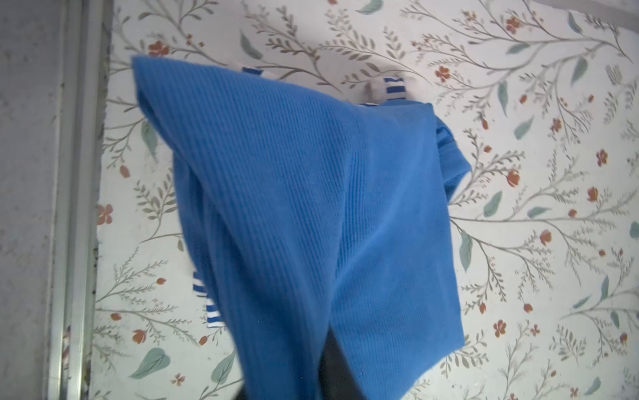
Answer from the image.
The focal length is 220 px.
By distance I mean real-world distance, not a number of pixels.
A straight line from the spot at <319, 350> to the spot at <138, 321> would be 19 centimeters long.
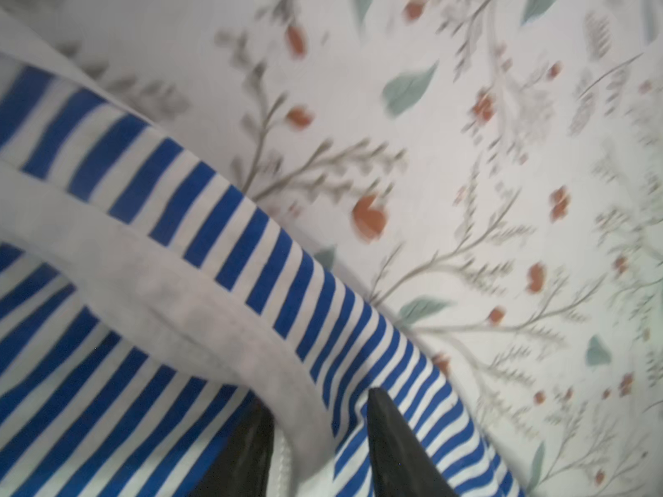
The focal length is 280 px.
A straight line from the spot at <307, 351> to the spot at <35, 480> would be 8 centimeters long.
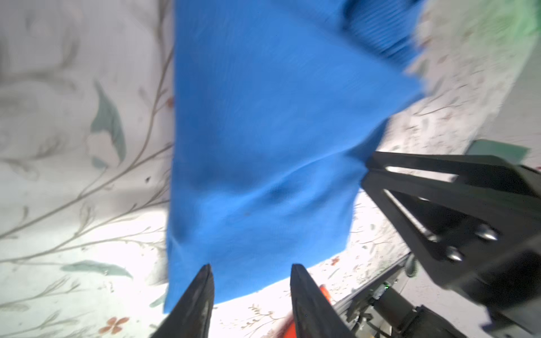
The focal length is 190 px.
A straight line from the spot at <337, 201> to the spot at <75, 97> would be 16 centimeters long.
